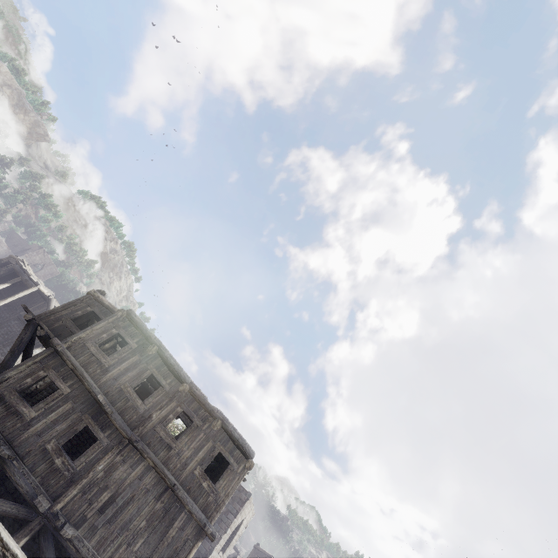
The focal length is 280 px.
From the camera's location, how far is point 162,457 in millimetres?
11000

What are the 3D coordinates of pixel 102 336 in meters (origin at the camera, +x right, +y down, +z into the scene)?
(-7.54, 2.44, 11.91)

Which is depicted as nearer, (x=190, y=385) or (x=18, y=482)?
(x=18, y=482)

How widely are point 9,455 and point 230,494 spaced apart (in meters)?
7.78

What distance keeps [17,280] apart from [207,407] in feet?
95.1

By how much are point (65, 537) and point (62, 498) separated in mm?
1134

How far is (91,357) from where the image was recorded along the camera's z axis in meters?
11.4

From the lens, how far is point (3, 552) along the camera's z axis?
3502 mm

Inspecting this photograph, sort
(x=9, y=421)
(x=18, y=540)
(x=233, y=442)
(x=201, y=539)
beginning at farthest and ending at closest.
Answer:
1. (x=233, y=442)
2. (x=201, y=539)
3. (x=9, y=421)
4. (x=18, y=540)

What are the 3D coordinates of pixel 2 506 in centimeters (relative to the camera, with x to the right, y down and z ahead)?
(-843, 691, 849)

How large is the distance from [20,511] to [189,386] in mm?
6074

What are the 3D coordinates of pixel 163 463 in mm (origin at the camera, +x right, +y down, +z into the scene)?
(-4522, 7219, 10922)

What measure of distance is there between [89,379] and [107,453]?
2.81 m

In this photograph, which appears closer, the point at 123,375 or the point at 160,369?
the point at 123,375

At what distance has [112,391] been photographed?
11219 mm

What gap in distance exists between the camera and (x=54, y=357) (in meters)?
10.8

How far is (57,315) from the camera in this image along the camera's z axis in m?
13.4

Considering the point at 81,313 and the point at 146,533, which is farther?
the point at 81,313

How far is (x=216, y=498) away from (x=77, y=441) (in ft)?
30.7

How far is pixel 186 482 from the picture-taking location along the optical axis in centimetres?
1099

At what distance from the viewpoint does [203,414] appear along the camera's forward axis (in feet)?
40.7

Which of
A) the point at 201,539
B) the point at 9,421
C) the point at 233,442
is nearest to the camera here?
the point at 9,421

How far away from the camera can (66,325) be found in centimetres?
1332
